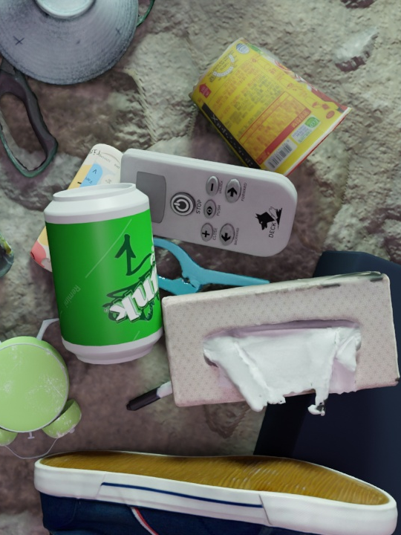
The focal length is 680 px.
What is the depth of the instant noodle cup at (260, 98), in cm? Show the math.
Endpoints: (204, 73), (315, 148)
True size: about 11.6 cm
Size in pixels = sqrt((315 - 204)^2 + (148 - 73)^2) = 134 px
Distance = focal length * true size / size in pixels = 680 * 11.6 / 134 = 58.9 cm
